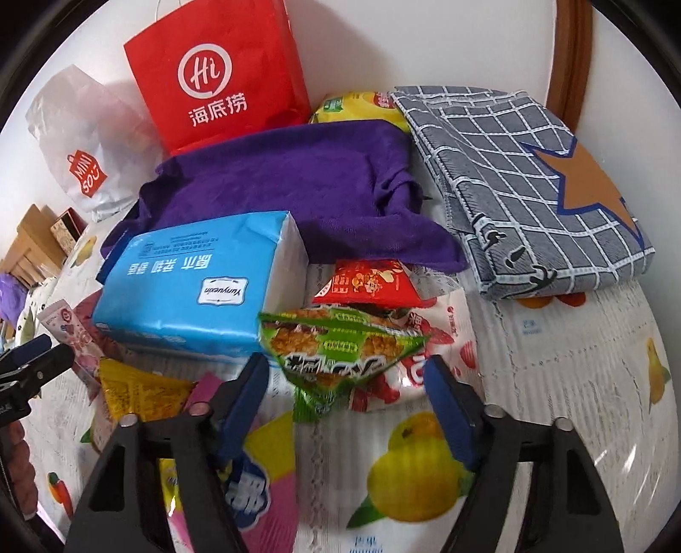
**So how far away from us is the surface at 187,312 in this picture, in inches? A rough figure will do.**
5 in

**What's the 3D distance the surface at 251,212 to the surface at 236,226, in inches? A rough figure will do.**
4 in

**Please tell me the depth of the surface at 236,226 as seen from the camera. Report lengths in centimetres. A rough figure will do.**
14 cm

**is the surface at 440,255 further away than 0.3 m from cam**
nope

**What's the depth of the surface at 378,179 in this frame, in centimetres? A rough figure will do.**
22 cm

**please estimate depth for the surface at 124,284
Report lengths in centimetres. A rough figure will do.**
13 cm

